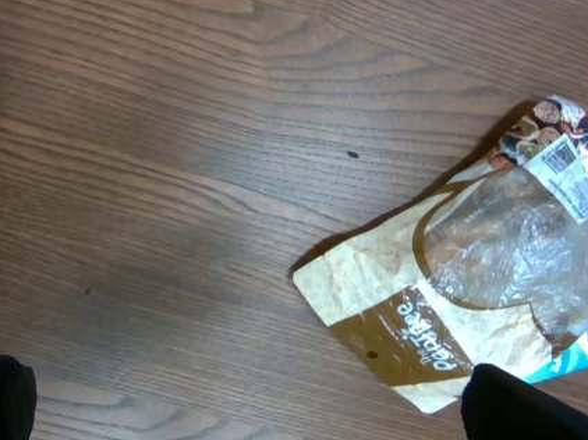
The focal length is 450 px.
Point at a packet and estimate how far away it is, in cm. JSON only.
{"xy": [481, 283], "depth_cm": 28.0}
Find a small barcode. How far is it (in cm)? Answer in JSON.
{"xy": [558, 158], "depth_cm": 28.7}
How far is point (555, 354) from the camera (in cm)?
27.9
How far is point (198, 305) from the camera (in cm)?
31.4
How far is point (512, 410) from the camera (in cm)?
7.9
